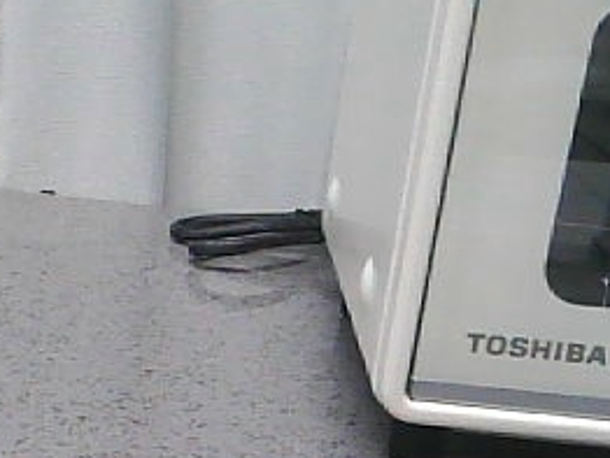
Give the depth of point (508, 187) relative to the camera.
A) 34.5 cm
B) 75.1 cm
A)
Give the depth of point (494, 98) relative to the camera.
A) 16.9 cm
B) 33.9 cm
B)
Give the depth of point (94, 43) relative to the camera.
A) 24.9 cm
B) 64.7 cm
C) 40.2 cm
B)
